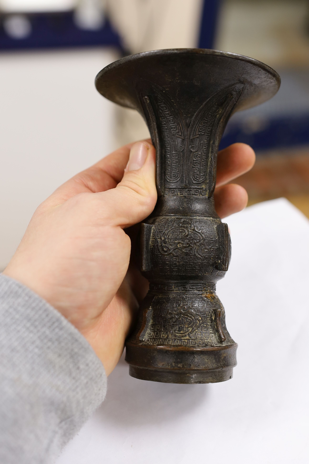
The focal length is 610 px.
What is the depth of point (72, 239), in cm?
29.3
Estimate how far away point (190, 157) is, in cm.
32.3
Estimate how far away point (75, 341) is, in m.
0.290
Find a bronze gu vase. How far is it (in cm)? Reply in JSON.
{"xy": [186, 204], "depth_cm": 32.1}
